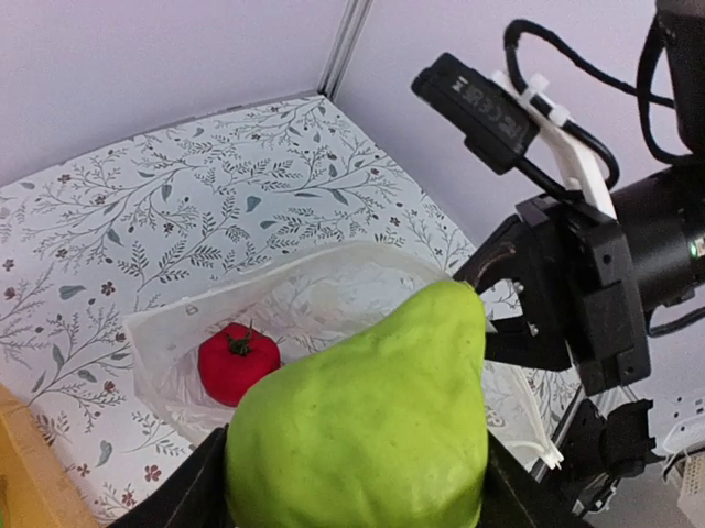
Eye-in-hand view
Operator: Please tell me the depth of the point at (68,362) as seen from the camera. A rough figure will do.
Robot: About 12 inches.
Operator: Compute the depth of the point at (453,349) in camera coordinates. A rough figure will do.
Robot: About 3 inches.
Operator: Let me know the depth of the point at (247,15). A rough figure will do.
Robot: About 19 inches.
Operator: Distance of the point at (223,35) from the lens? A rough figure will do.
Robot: About 19 inches.
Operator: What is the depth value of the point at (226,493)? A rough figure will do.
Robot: About 3 inches.
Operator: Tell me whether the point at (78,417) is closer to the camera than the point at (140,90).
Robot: Yes.
